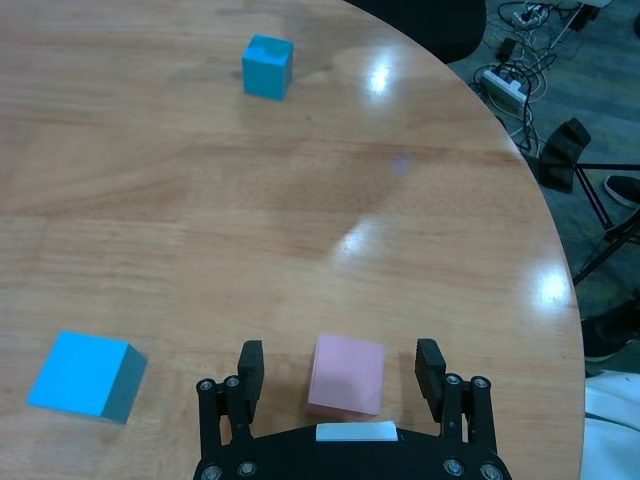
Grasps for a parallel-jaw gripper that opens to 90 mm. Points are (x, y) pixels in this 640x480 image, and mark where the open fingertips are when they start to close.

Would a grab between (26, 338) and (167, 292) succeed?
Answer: No

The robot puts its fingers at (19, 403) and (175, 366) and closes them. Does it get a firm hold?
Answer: Yes

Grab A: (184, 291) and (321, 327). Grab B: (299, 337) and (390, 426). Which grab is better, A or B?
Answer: B

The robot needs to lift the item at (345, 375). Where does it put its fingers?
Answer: [[285, 372], [394, 393]]

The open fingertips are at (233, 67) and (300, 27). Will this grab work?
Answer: No

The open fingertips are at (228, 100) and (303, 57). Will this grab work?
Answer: Yes

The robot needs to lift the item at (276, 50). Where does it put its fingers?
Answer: [[235, 70], [303, 85]]

